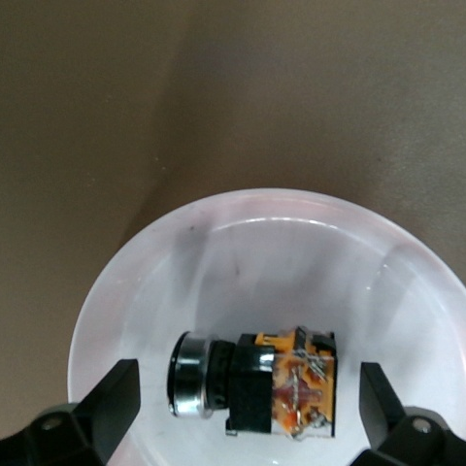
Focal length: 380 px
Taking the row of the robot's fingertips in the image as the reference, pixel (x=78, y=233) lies above it.
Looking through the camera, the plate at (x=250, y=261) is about 0.167 m away.
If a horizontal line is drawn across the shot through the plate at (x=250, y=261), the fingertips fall below it.
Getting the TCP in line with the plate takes 0.001 m to the left and 0.047 m up.
